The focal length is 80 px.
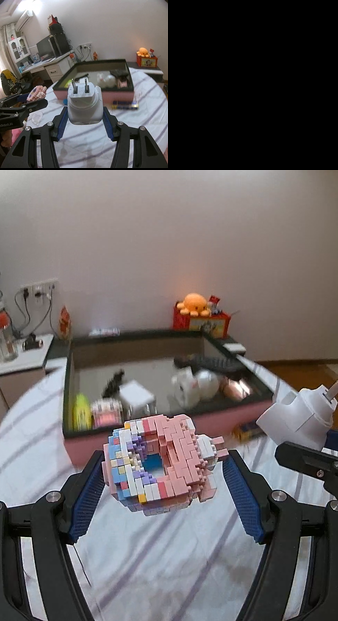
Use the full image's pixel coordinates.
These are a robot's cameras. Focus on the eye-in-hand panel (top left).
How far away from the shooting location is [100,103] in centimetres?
9.8

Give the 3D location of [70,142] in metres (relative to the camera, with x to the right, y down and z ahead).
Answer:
(-0.033, 0.142, 0.156)

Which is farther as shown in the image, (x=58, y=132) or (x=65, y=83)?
(x=65, y=83)

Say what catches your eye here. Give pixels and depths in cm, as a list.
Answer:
- white plug adapter (84, 101): 8.4 cm
- donut (37, 93): 14.2 cm
- white plush toy (105, 78): 26.7 cm

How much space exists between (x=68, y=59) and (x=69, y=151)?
127.5cm

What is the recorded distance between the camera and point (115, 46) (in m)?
1.107

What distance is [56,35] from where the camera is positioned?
102.4 cm

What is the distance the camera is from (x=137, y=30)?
2.590 ft

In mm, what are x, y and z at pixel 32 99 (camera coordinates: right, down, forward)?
(-104, 29, 134)

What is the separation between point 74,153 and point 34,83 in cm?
234.2

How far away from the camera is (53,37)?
1.022 meters

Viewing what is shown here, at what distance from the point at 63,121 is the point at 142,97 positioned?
242mm

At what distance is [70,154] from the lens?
0.127 m

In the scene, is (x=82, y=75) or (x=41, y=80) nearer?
(x=82, y=75)

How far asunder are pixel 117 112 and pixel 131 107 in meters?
0.043

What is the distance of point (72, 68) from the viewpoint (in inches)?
16.81

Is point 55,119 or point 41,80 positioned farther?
point 41,80

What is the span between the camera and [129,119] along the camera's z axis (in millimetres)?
165
